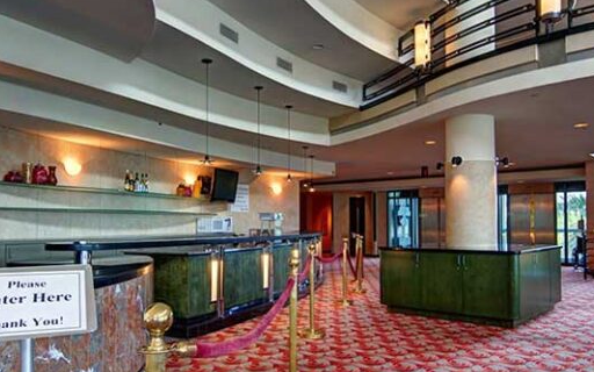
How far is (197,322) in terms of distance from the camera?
5637mm

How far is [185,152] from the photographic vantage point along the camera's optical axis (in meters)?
9.43

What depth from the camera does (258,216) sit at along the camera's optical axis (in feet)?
41.3

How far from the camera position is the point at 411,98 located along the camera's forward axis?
26.3 feet

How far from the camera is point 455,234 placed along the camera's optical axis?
705 centimetres

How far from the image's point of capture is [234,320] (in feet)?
20.7

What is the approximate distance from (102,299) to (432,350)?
3.41 m

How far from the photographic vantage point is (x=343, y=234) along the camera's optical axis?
63.6 ft

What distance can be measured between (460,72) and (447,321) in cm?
355

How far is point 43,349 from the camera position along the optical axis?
260 centimetres

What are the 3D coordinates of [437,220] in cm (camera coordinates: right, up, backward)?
(542, -133, -1774)

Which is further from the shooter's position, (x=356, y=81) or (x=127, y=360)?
(x=356, y=81)

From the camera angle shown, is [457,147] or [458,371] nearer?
[458,371]

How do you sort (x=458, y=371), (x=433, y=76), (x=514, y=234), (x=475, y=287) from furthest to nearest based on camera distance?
(x=514, y=234)
(x=433, y=76)
(x=475, y=287)
(x=458, y=371)

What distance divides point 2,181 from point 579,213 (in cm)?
1554

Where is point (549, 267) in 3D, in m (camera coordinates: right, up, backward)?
(3.90, -1.26, -7.03)

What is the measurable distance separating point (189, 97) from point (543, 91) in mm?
5503

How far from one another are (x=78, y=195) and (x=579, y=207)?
571 inches

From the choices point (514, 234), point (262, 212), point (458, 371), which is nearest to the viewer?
point (458, 371)

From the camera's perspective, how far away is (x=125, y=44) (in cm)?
607

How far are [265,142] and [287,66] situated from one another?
2.01 meters

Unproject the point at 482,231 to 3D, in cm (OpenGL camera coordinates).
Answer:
(278, -69, -690)

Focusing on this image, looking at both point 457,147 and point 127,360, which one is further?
point 457,147
